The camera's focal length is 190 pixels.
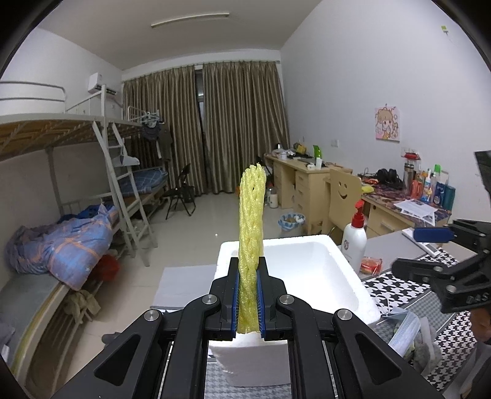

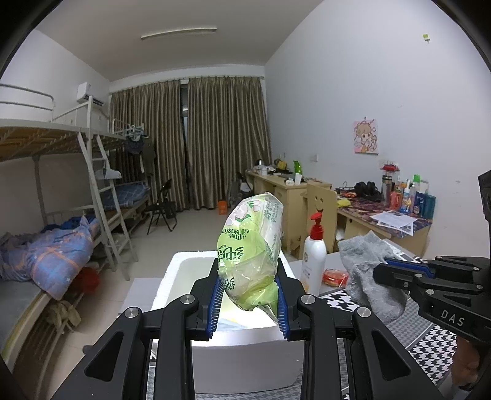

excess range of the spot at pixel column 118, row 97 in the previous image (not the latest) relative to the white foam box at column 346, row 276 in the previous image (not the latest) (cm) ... 245
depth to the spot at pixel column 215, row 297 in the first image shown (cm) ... 8
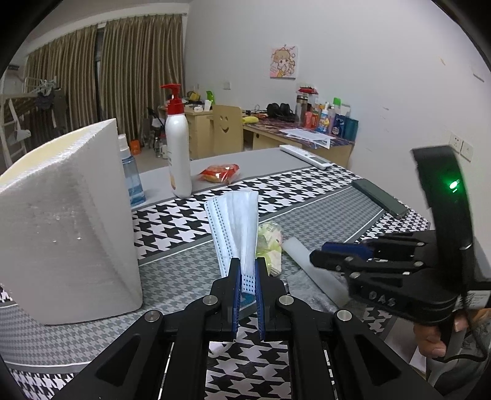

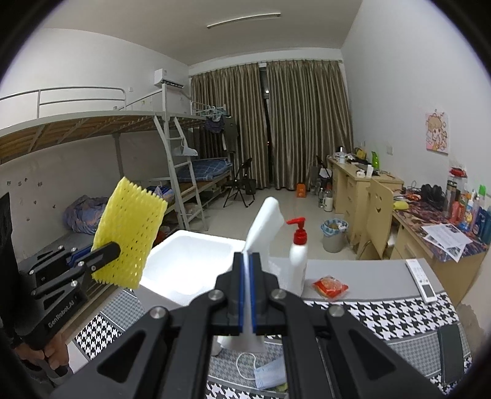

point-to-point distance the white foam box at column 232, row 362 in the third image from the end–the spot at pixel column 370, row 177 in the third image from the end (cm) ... 170
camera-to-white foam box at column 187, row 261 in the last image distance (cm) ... 41
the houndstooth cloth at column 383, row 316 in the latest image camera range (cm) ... 29
